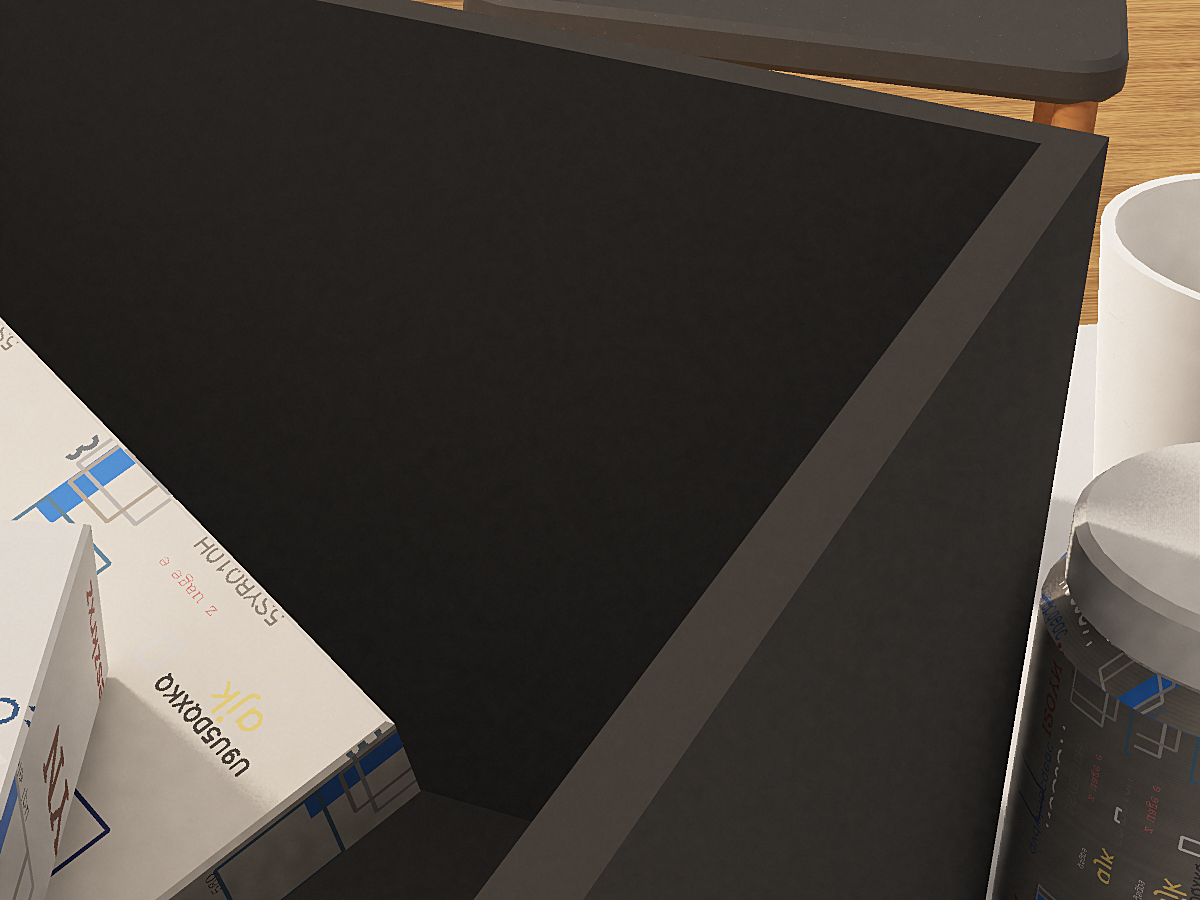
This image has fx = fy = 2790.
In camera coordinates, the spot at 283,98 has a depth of 52.8 centimeters.
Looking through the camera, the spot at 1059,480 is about 73.7 centimeters away.
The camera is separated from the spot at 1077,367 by 80.1 centimeters.
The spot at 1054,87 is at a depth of 178.5 centimeters.
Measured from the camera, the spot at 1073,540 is 51.3 centimeters away.
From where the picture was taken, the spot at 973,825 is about 51.6 centimeters away.
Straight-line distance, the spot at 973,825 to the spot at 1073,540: 5.6 centimeters.
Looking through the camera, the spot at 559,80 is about 50.5 centimeters away.
